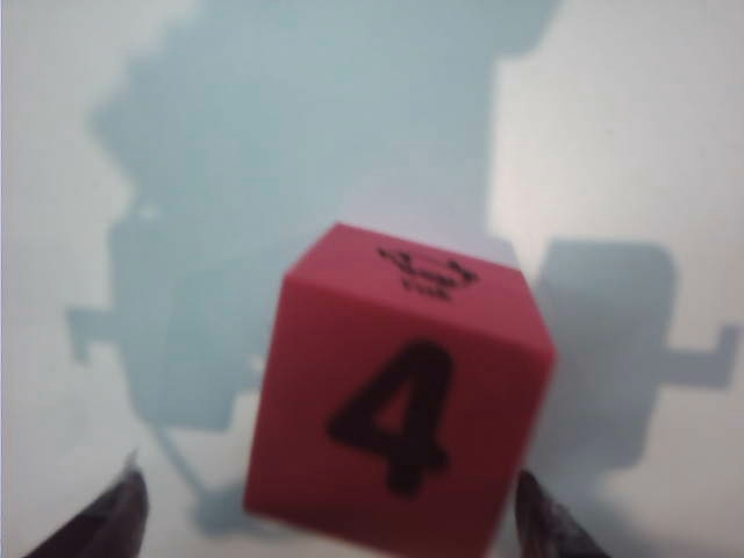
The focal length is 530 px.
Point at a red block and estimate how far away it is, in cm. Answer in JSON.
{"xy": [412, 357], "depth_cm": 9.8}
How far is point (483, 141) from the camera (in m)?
0.135
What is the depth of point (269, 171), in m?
0.144
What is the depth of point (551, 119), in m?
0.131
